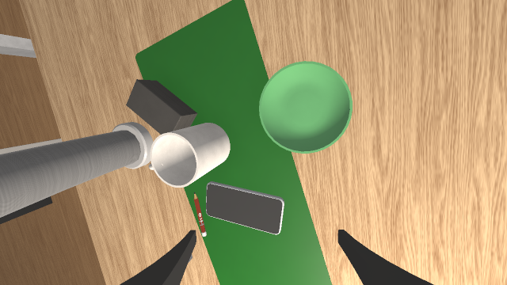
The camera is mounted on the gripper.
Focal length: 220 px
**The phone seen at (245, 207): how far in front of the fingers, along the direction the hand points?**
Only counting the approach direction, the phone seen at (245, 207) is forward of the fingertip plane by 21.7 cm.

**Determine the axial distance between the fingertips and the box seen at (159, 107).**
Projected onto the approach axis, the distance from the fingertips to the box seen at (159, 107) comes to 20.4 cm.

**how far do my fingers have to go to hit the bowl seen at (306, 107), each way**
To land the fingertips on the bowl seen at (306, 107), translate the gripper 6.6 cm right, 9.4 cm up and 17.4 cm forward.

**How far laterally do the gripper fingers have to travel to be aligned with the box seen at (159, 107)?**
Measured sideways from the fingers, the position of the box seen at (159, 107) is 15.6 cm left.

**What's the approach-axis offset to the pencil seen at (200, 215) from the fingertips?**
The pencil seen at (200, 215) lies ahead of the gripper tips, along the gripper axis, by 25.0 cm.

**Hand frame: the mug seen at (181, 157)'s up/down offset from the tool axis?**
According to the wrist camera, the mug seen at (181, 157) sits relative to the claw's center line at 1.5 cm up.

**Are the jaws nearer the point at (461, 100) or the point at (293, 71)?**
Of the point at (293, 71) and the point at (461, 100), the fingertips are closer to the point at (293, 71).

